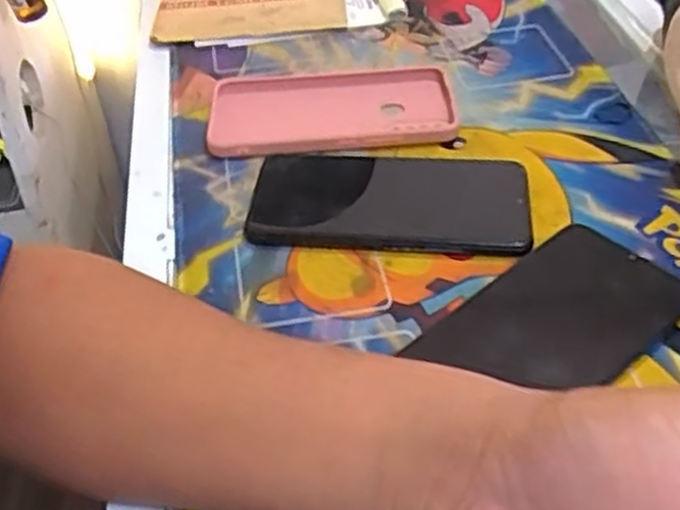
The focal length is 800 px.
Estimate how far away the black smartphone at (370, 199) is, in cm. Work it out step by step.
Opposite edges: (249, 204), (530, 213)
Actual size across the line of sight ≈ 16.6 cm
Size in pixels = √((530 - 249)² + (213 - 204)²) = 281 px
Distance = focal length × actual size / size in pixels = 800 × 16.6 / 281 = 47.3 cm
